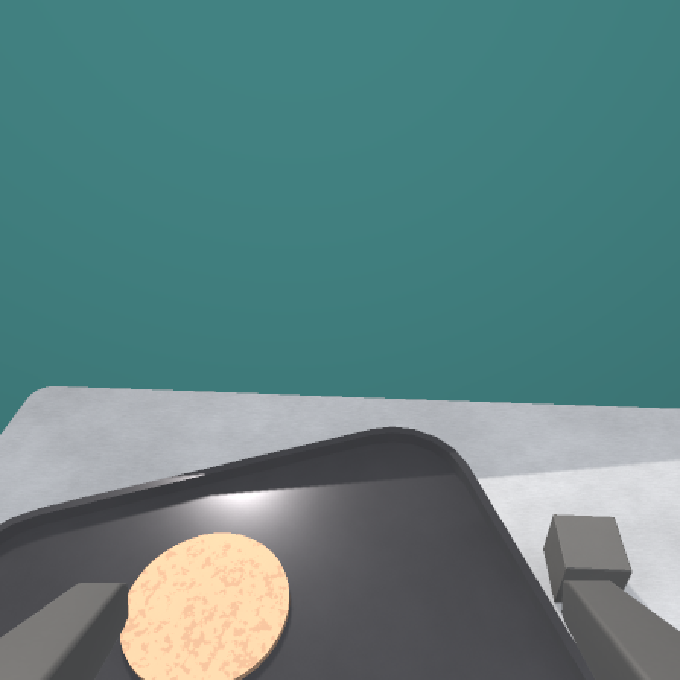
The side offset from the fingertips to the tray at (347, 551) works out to 0.2 centimeters to the left.
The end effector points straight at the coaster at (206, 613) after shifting 7.4 centimeters to the left and 12.7 centimeters down.
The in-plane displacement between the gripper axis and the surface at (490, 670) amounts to 6.7 centimeters to the right and 14.3 centimeters down.
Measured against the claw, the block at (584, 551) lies right.
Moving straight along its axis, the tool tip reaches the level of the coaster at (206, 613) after 19.8 centimeters.
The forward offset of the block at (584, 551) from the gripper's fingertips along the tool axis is 19.6 centimeters.
